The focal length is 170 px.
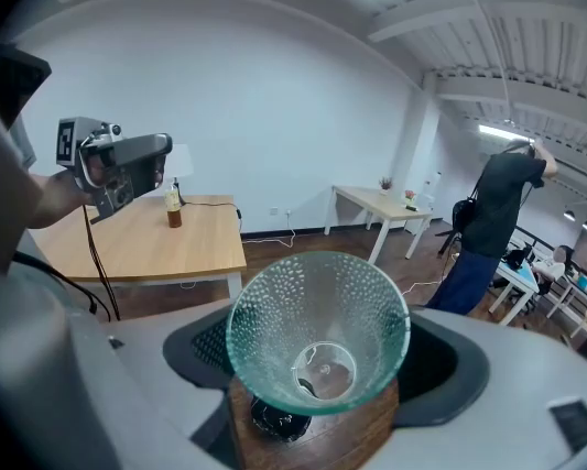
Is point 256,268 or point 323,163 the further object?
point 323,163

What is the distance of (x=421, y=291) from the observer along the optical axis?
4.758 feet

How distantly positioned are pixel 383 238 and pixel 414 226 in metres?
1.98

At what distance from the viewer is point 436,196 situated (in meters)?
3.06

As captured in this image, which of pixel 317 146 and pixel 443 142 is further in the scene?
pixel 443 142

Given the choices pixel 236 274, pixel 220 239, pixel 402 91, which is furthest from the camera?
pixel 402 91

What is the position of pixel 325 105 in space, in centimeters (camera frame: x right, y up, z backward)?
(31.1, 141.9, -148.1)

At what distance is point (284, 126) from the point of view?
1.50m

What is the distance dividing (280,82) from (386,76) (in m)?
1.49

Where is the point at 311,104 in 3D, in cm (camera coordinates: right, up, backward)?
(14.7, 137.4, -143.9)

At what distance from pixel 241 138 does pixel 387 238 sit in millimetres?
2508

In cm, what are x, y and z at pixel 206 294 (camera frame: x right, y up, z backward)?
(-72.2, -49.2, -129.5)

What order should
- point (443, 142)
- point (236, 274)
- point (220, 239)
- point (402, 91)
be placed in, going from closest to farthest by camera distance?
point (236, 274) < point (220, 239) < point (402, 91) < point (443, 142)

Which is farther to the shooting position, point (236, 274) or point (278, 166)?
point (278, 166)

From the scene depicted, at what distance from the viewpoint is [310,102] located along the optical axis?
142.7cm

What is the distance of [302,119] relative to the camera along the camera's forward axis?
4.948ft

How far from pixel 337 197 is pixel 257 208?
1.07 metres

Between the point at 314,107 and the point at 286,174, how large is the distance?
80.1 centimetres

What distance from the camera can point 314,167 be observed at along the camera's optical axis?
6.081 feet

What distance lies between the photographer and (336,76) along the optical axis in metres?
1.31

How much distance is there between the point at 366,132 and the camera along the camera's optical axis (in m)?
1.80

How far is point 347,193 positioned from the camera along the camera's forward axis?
1.79 metres

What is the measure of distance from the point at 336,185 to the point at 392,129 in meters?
1.26
